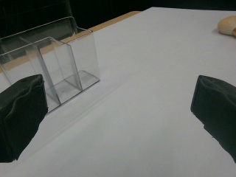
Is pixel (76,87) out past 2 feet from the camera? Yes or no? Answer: no
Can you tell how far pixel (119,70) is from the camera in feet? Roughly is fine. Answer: Roughly 1 foot from the viewpoint.
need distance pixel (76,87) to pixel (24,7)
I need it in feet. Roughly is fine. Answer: The distance is about 6 feet.
